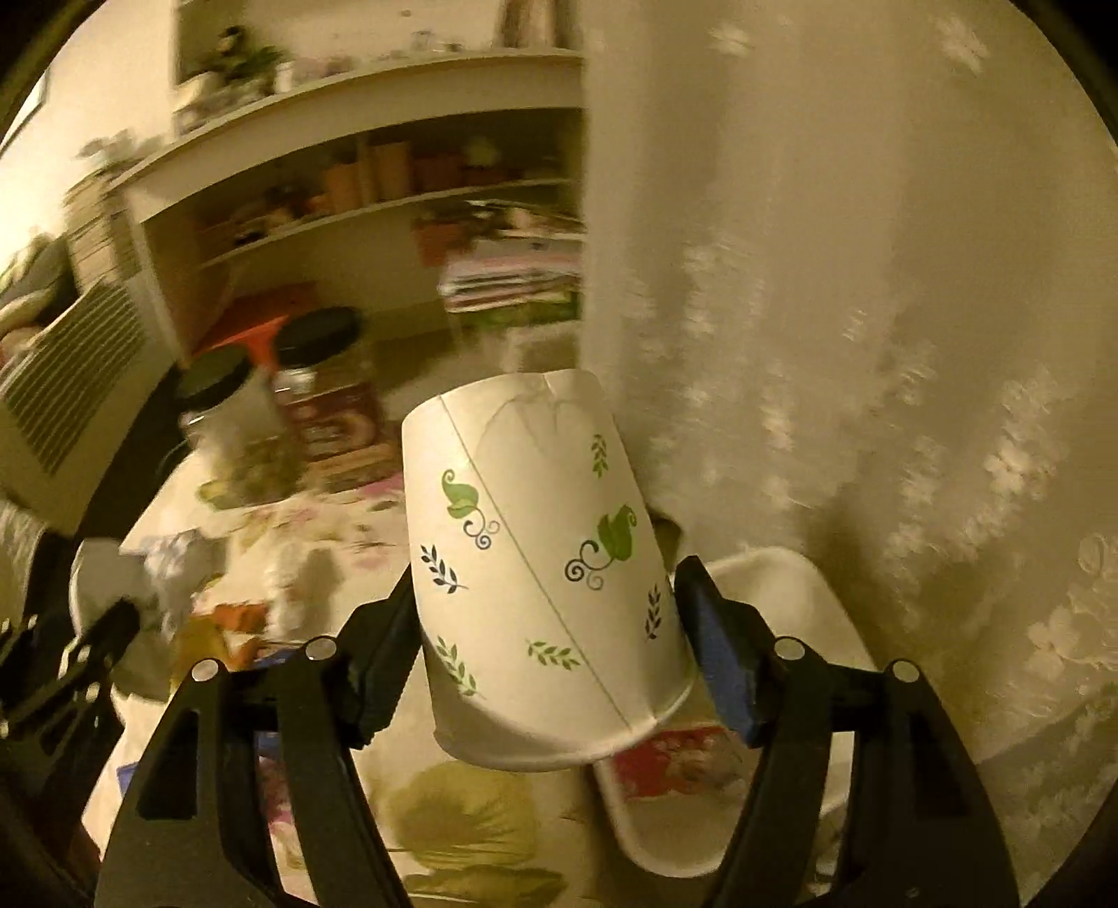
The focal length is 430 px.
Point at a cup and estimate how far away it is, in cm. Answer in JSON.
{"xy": [557, 654], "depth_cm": 8.3}
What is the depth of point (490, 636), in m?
0.085
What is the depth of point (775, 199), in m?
0.252
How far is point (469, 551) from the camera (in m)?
0.090
